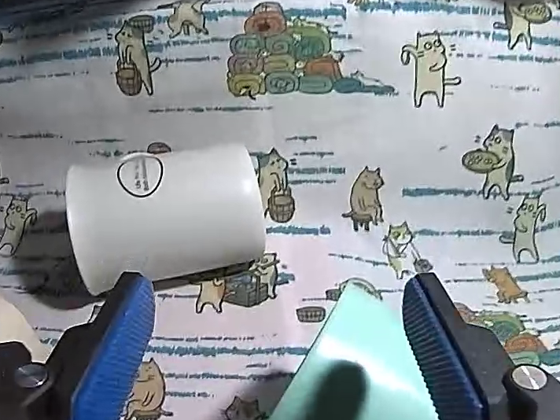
Query: Which way should the camera pan to bring the white cup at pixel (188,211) to the centre of the view, right or left? Answer in JSON.
Result: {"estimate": "left"}
Query: Rotating the image by a half turn, which half holds the white cup, right or left? Answer in JSON.
Result: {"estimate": "right"}
